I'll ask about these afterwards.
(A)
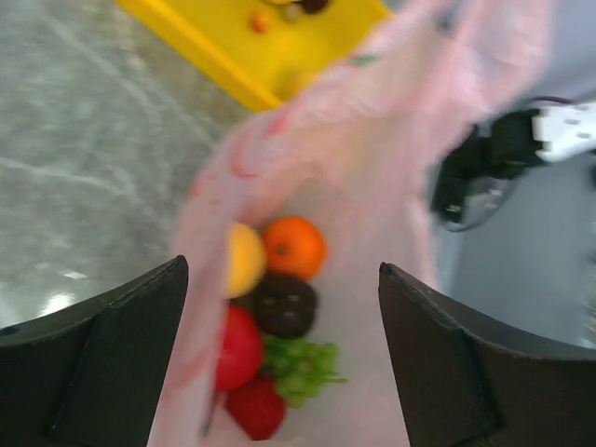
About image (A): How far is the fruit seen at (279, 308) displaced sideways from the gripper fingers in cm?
left 1.0cm

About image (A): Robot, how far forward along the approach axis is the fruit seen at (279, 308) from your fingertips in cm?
7.2cm

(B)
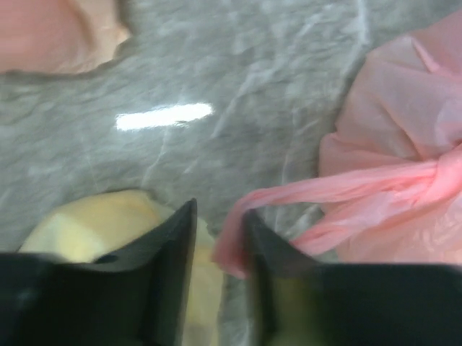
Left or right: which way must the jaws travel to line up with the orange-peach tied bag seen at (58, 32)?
left

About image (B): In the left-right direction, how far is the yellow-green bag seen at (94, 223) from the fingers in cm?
left 9.3cm

